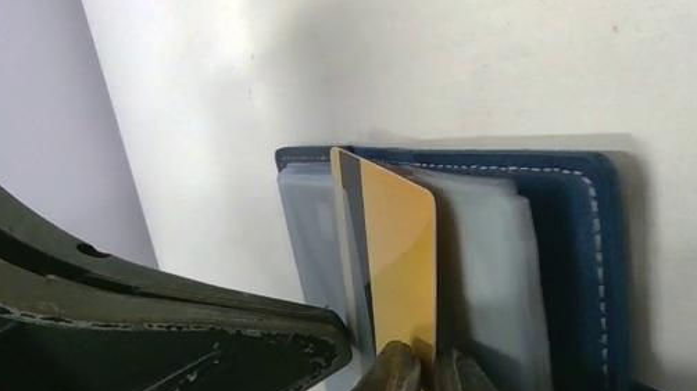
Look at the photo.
Does the extended centerline of the gripper come within 4.5 cm of the gold card? Answer yes or no.
yes
How far ahead of your fingertips is the gold card, counting only the way the gripper faces? Report lengths in centimeters. Number only.
2.7
